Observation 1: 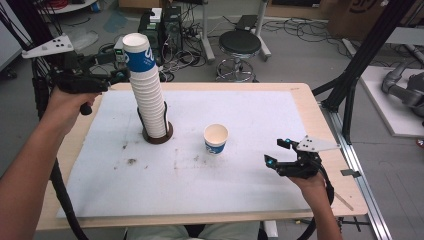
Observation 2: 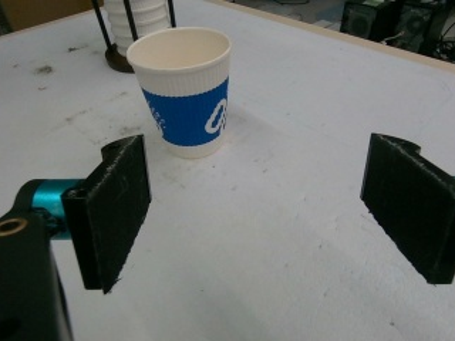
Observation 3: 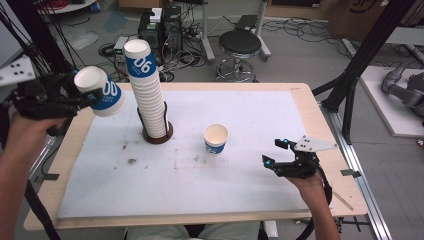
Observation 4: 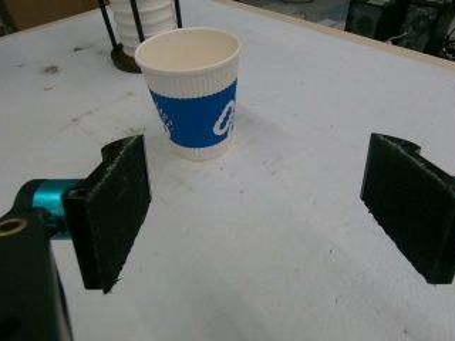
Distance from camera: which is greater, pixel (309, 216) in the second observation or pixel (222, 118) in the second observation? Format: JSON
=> {"estimate": "pixel (222, 118) in the second observation"}
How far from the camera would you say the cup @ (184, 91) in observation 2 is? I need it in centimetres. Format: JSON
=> {"estimate_cm": 22.1}
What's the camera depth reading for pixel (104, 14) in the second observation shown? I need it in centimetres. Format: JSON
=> {"estimate_cm": 57.0}
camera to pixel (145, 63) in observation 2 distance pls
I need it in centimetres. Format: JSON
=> {"estimate_cm": 25.0}
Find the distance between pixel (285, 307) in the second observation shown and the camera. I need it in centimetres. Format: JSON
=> {"estimate_cm": 18.1}
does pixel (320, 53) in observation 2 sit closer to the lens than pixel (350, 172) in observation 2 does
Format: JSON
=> {"estimate": false}
